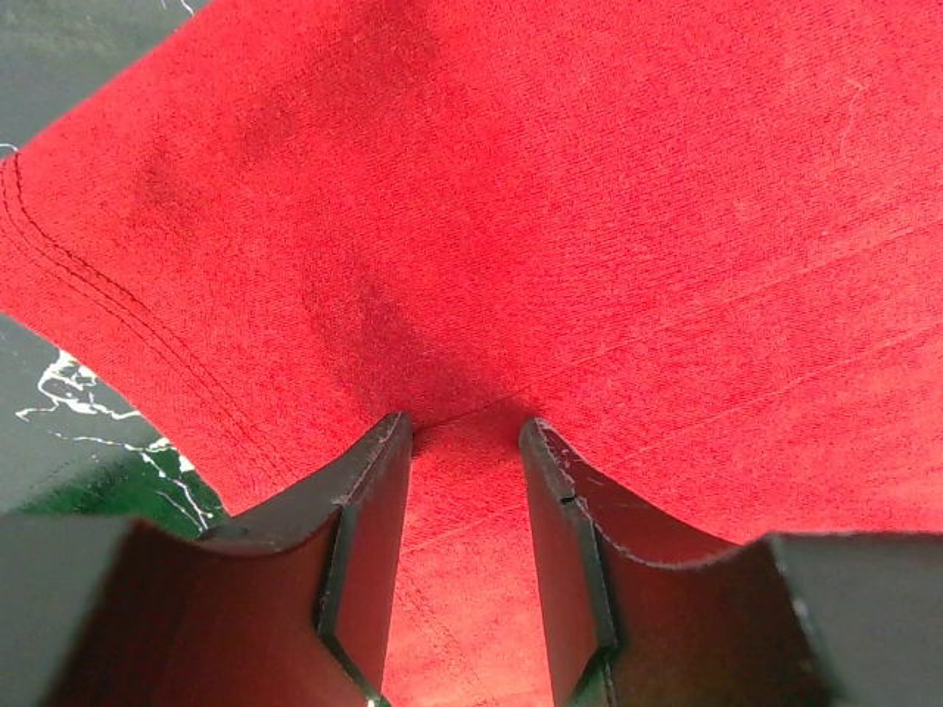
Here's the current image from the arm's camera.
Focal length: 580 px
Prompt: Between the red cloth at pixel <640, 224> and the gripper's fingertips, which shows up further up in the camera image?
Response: The red cloth at pixel <640, 224>.

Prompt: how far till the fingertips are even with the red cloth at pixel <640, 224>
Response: 2.3 cm.

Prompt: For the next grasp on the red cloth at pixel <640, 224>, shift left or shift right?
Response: Right.

